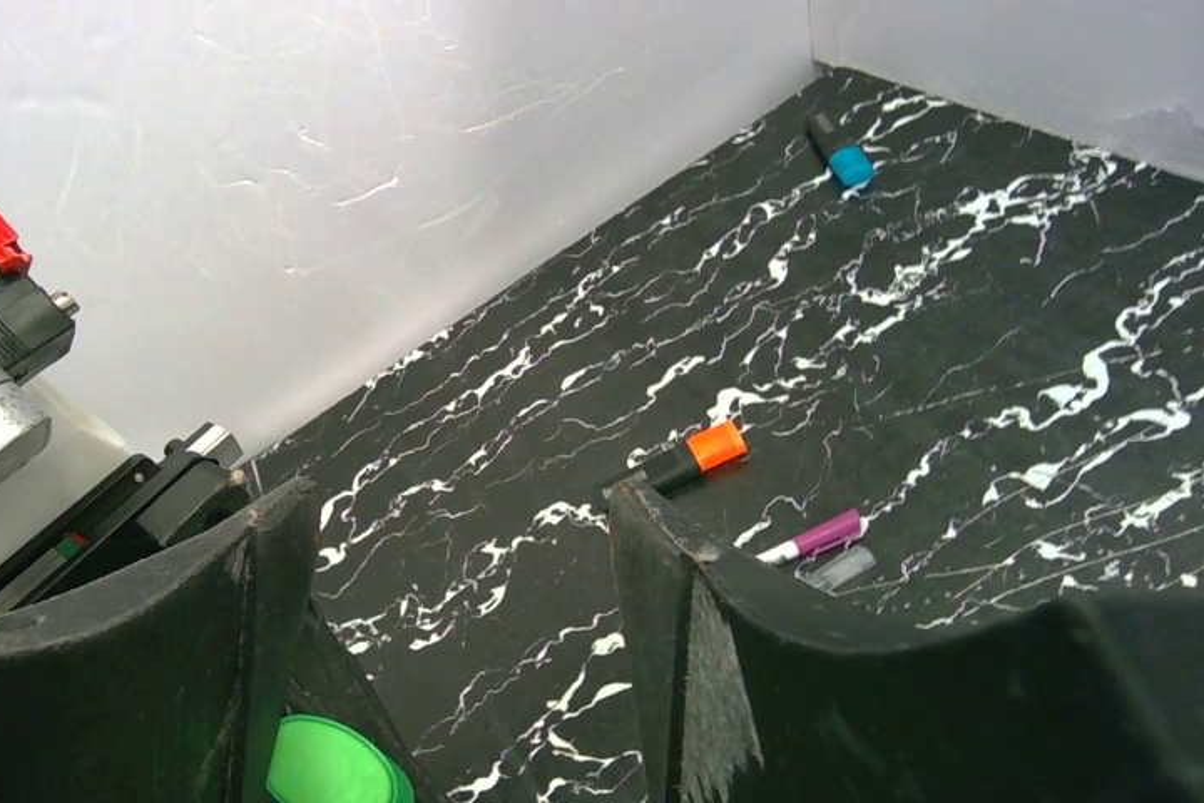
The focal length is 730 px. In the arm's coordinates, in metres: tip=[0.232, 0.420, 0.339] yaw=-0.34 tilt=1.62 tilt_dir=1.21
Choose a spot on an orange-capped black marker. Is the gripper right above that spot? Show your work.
Orange-capped black marker: pixel (713, 447)
Where the gripper would land: below the picture
Offset right in the picture ≈ 0.049 m
Offset up in the picture ≈ 0.226 m
Picture right, in the arm's axes = (cos(yaw), sin(yaw)) = (cos(-0.34), sin(-0.34)) = (0.943, -0.333)
Picture up, in the arm's axes = (-sin(yaw), cos(yaw)) = (0.333, 0.943)
Move = offset right · picture right + offset up · picture up = 0.049 · (0.943, -0.333) + 0.226 · (0.333, 0.943) = (0.121, 0.197) m
New position = tip + move = (0.232, 0.420) + (0.121, 0.197) = (0.353, 0.617) m
Length of the move = √(0.121² + 0.197²) = 0.231 m
Lined up (within 0.02 m)? 0.231 ≥ 0.02, so no
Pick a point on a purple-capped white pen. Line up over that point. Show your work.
Purple-capped white pen: pixel (840, 531)
Where the gripper would land: below the picture
Offset right in the picture ≈ 0.107 m
Offset up in the picture ≈ 0.149 m
Picture right, in the arm's axes = (cos(yaw), sin(yaw)) = (cos(-0.34), sin(-0.34)) = (0.943, -0.333)
Picture up, in the arm's axes = (-sin(yaw), cos(yaw)) = (0.333, 0.943)
Move = offset right · picture right + offset up · picture up = 0.107 · (0.943, -0.333) + 0.149 · (0.333, 0.943) = (0.151, 0.105) m
New position = tip + move = (0.232, 0.420) + (0.151, 0.105) = (0.383, 0.525) m
Length of the move = √(0.151² + 0.105²) = 0.184 m
Lined up already (within 0.02 m)? 0.184 ≥ 0.02, so no
